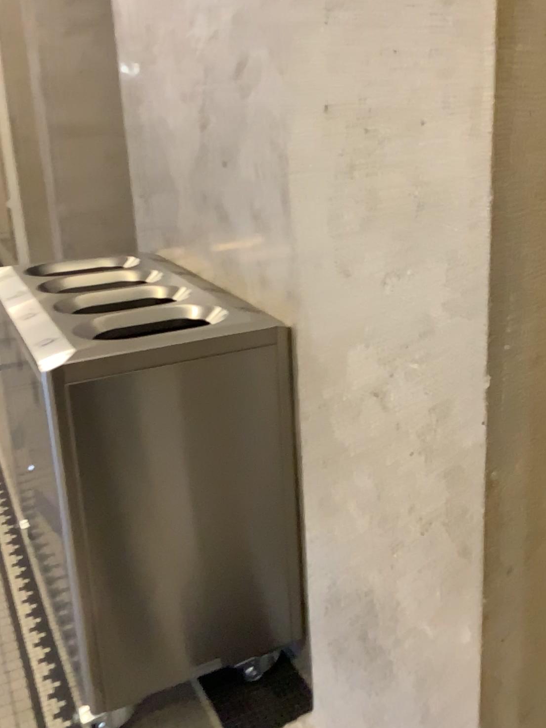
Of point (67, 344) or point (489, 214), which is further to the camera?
point (67, 344)

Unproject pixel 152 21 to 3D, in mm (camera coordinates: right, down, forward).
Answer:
(-380, -1074, 2428)

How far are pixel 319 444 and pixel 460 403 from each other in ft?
1.50

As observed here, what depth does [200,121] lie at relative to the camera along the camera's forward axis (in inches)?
86.3

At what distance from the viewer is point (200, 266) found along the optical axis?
2.41 m

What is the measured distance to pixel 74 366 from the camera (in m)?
1.71

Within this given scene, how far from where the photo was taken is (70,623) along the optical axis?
8.06ft

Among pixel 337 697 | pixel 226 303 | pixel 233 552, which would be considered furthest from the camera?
pixel 226 303

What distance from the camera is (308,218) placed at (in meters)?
1.29

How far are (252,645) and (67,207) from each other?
11.0ft

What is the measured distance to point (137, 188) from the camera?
9.52 feet

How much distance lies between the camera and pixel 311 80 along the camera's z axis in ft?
3.93

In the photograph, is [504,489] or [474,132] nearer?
[474,132]

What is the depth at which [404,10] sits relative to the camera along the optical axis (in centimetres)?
95

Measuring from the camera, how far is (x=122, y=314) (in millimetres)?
2026

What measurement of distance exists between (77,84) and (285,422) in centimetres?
330

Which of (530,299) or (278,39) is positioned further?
(278,39)

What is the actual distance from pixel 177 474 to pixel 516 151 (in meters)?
1.23

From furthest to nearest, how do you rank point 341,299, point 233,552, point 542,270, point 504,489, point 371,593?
point 233,552
point 371,593
point 341,299
point 504,489
point 542,270

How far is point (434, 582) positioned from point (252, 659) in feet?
3.81

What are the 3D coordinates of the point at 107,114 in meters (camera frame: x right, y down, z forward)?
(-0.97, -1.47, 4.59)

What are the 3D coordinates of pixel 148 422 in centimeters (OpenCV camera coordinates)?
(-28, 13, 181)

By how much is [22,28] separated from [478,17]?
429cm
